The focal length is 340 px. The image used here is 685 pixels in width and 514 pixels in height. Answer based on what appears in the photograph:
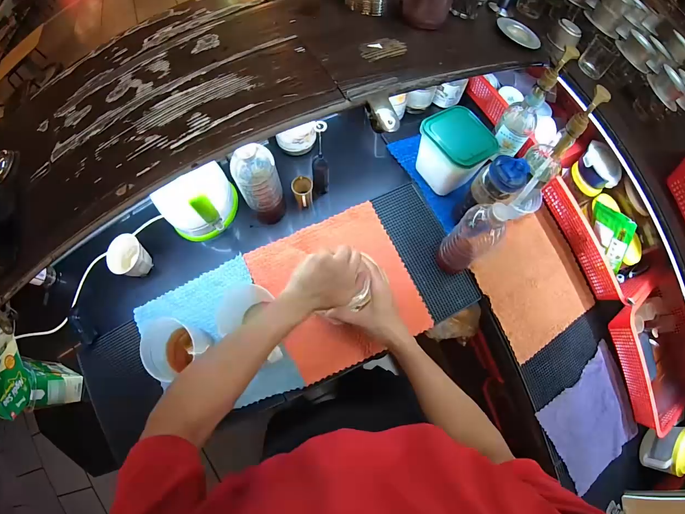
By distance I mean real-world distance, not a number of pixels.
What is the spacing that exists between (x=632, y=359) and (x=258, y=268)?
92.3 centimetres

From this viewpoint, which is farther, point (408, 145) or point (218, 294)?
point (408, 145)

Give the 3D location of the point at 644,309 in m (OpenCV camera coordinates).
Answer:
(0.805, 0.110, 0.615)

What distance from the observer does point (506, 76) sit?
79.3 centimetres

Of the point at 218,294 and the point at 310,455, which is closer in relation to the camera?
the point at 310,455

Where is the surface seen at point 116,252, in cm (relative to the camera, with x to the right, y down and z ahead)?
(-48.0, -2.0, 60.5)

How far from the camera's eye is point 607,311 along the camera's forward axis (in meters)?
0.673

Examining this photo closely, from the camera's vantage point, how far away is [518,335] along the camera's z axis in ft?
2.148

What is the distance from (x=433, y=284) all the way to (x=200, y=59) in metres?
0.602

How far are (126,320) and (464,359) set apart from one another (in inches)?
49.45

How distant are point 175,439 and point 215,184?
497mm

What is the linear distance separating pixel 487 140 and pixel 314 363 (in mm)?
553

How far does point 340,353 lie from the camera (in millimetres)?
619

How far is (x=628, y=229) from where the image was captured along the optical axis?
1.753 feet

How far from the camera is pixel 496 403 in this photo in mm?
1168

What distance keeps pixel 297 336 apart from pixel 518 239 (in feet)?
1.794

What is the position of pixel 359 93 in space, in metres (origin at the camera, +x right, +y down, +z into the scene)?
(0.024, -0.222, 0.420)

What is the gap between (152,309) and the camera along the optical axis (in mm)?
625

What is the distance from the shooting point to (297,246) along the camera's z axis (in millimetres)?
687

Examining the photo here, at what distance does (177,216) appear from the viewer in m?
0.630
